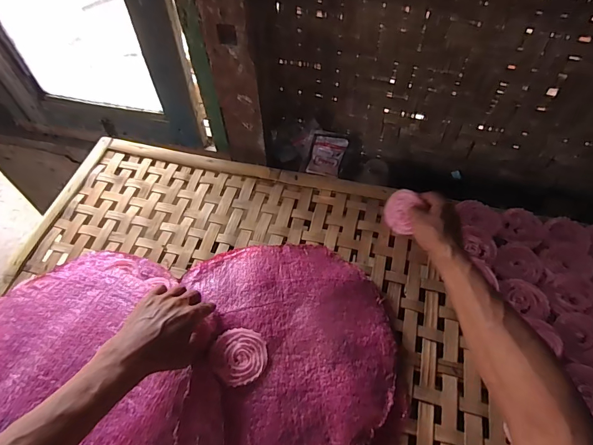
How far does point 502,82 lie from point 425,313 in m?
0.419

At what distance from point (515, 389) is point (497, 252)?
292 mm

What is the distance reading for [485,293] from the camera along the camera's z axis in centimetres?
43.4

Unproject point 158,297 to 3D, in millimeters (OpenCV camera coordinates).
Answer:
(-172, 93, 466)

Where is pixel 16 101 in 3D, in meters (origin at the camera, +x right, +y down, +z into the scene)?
(-0.637, -0.275, 0.855)

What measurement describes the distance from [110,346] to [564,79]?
2.479 ft

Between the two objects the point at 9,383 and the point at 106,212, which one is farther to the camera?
the point at 106,212

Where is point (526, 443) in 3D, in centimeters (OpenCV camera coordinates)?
(20.5, 19.7, 33.5)

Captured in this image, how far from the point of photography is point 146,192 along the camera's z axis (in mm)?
702

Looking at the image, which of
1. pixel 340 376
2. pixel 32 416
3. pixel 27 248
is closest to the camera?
pixel 32 416

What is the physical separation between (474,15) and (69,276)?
0.736 metres

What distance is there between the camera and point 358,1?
61.1 centimetres

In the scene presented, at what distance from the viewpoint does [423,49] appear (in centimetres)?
63.6

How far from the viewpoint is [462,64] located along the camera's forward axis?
63.8cm

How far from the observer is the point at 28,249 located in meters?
0.626

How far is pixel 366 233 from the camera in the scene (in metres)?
0.642

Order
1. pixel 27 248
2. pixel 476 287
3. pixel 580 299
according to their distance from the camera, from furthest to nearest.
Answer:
pixel 27 248
pixel 580 299
pixel 476 287

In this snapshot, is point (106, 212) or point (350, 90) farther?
point (350, 90)

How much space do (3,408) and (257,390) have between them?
31.1 cm

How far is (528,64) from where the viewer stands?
1.980ft

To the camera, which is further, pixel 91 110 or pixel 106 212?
pixel 91 110

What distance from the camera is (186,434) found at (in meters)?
0.449

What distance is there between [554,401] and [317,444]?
0.875ft
